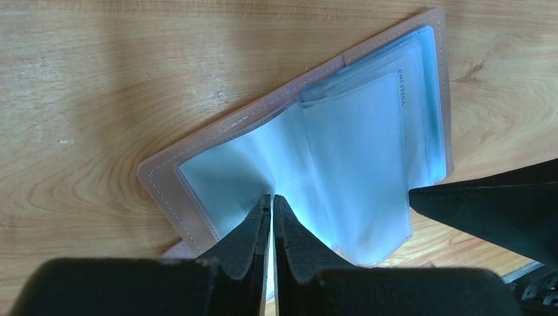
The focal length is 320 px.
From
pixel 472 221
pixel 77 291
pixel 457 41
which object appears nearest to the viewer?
pixel 77 291

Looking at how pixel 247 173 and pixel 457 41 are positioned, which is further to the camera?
pixel 457 41

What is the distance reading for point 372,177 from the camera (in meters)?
0.16

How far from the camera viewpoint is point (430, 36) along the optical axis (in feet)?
0.50

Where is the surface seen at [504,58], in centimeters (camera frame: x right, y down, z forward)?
(14.1, -6.2, 19.9)

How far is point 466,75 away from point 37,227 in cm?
22.7

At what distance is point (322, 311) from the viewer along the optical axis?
3.1 centimetres

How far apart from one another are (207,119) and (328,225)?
3.40 inches

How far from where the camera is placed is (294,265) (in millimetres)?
71

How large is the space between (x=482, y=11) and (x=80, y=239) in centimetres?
22.9

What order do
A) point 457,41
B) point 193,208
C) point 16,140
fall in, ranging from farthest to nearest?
point 457,41 → point 193,208 → point 16,140

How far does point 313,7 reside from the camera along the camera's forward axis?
132 millimetres

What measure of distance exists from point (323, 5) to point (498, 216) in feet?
0.40

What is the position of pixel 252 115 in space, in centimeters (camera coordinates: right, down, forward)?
(-1.1, -1.8, 13.3)

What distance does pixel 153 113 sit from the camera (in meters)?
0.12

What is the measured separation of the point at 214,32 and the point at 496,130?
0.680 ft

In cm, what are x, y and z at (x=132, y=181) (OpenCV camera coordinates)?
(-5.8, 0.9, 12.4)

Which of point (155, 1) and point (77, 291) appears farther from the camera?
point (155, 1)

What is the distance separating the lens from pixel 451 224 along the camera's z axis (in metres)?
0.17

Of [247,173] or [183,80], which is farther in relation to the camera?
[247,173]

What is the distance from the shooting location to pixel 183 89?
120 mm

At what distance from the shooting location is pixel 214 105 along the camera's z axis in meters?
0.13

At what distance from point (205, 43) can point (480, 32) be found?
159 millimetres
